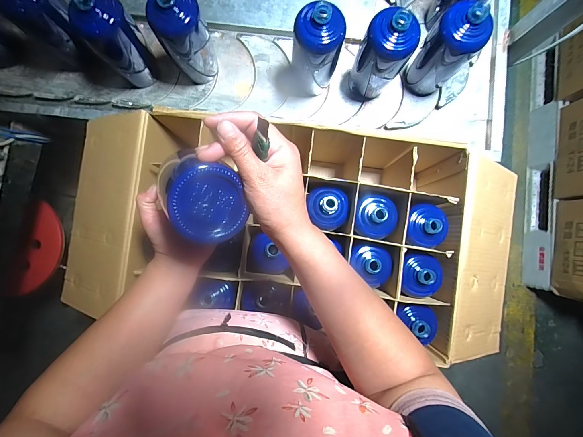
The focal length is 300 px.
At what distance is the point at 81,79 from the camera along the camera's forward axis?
603 mm

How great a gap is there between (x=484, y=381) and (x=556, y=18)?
138.2 centimetres

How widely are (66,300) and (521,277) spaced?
5.201 ft

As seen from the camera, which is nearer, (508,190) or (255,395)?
(255,395)

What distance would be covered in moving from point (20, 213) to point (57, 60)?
1.101 ft

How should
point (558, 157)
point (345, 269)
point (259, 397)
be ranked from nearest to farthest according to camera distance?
point (259, 397), point (345, 269), point (558, 157)

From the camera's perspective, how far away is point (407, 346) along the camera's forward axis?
29.4 centimetres

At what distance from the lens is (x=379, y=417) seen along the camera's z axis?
22.1 centimetres

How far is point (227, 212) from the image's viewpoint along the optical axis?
28.0 centimetres

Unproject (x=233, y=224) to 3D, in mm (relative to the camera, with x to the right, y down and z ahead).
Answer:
(-55, 6, 284)

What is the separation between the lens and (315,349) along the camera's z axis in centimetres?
41.6

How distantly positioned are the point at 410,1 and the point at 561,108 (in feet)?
3.076

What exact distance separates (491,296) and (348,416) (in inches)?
19.03

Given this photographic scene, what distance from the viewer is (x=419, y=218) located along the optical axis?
52.5 cm

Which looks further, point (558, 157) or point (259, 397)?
point (558, 157)

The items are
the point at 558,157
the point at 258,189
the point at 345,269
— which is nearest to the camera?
the point at 258,189

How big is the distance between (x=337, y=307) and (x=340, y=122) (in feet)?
1.390

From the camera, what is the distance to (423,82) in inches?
22.90

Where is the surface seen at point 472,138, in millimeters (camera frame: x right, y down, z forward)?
(376, -167, 623)

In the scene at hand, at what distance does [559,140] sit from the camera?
113.5 cm

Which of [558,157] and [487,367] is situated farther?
[487,367]

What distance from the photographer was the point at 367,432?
0.204 metres

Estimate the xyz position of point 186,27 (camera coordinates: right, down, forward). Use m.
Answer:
(-0.164, -0.297, 0.466)
